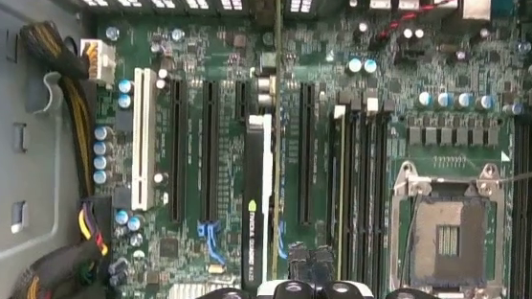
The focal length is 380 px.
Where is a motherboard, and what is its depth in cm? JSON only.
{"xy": [253, 146], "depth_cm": 16.8}
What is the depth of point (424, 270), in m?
0.244
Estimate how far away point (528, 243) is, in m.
0.248
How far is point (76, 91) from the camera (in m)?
0.212
